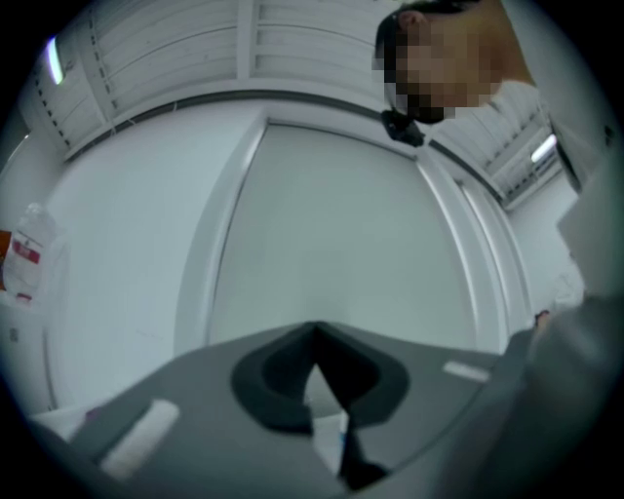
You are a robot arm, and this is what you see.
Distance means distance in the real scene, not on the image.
The distance from the point at (422, 169) to the point at (428, 258) is 1105 mm.
Measured point to point, the point at (270, 255) and the point at (300, 278) are 142 mm apart.
From where the picture was taken, the point at (428, 258) is about 717 mm away.
The camera sees the point at (386, 181) at a depth of 926 mm.
By my estimate, the point at (300, 278) is 529 mm from the camera.
In camera coordinates, the point at (270, 255) has a depth of 540 mm.
Taking the point at (310, 121) as the reference, the point at (422, 169) is farther away by 172 mm.
Seen from the camera, the point at (428, 298) lies at a depth of 610 mm.
